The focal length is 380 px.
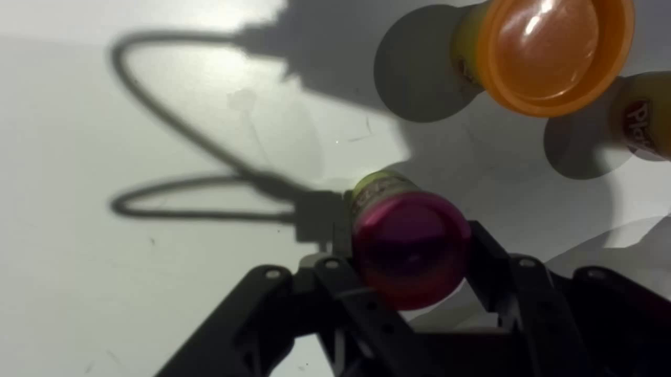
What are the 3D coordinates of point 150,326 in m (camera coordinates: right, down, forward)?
(-0.108, 0.079, 0.223)

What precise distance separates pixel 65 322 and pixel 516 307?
0.778 feet

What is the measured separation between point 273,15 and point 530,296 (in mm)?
149

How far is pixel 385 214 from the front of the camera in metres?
0.15

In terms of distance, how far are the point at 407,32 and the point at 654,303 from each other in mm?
138

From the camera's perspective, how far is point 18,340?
221 mm

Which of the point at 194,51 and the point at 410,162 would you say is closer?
the point at 194,51

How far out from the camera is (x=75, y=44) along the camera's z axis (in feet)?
0.56

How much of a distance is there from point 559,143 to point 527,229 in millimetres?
50

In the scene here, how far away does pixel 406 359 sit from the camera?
0.08 m

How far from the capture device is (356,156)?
7.71 inches

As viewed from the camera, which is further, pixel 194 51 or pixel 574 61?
pixel 194 51

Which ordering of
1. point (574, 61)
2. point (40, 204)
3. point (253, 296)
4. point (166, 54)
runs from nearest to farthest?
point (253, 296), point (574, 61), point (166, 54), point (40, 204)

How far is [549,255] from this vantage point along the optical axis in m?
0.23

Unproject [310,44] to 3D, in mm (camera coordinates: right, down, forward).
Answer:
(-12, -67, 176)

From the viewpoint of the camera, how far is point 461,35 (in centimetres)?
16.3

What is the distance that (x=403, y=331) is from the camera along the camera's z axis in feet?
0.28

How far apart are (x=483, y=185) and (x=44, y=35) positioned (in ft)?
0.72

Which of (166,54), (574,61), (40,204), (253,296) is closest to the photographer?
(253,296)

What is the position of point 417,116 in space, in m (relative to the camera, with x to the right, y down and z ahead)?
(0.040, -0.037, 0.191)

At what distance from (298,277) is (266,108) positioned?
93 millimetres

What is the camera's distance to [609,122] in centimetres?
19.7

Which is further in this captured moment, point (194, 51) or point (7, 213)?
point (7, 213)
